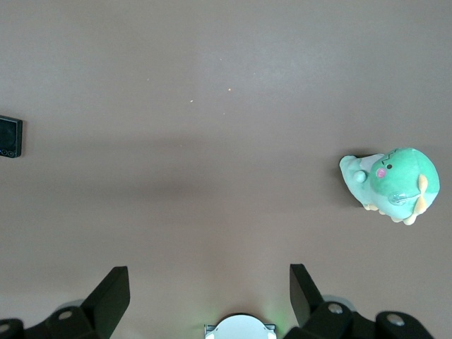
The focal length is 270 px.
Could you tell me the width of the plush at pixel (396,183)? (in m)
Approx. 0.157 metres
